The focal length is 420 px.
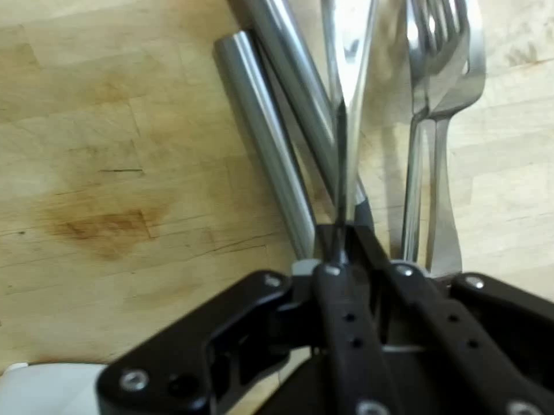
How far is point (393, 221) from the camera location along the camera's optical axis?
0.300 metres

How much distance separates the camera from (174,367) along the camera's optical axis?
87 millimetres

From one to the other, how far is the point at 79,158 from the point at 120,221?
0.049 meters

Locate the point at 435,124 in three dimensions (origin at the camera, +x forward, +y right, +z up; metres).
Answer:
(0.265, 0.098, 0.052)

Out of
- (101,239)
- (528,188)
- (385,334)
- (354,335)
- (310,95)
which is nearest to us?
(354,335)

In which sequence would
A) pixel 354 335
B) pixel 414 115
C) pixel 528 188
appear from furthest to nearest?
pixel 528 188 > pixel 414 115 > pixel 354 335

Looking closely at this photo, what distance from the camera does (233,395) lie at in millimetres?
107

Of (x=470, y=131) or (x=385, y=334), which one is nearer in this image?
(x=385, y=334)

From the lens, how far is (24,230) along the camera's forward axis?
272 mm

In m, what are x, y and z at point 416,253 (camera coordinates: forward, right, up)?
(0.312, 0.102, -0.034)

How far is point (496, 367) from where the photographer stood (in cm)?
8.1

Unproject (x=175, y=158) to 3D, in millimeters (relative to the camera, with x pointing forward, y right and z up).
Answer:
(260, -63, 30)

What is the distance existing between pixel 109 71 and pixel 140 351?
185 millimetres

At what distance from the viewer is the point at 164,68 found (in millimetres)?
233

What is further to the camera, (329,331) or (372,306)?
(372,306)

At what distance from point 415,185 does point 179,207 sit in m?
0.158

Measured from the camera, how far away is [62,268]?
0.949ft

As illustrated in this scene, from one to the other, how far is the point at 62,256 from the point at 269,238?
0.143 metres

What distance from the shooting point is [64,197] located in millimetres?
264

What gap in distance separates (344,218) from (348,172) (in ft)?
0.061

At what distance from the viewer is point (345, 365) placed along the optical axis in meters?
0.081

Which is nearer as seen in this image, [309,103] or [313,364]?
[313,364]

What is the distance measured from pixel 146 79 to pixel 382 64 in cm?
13.4
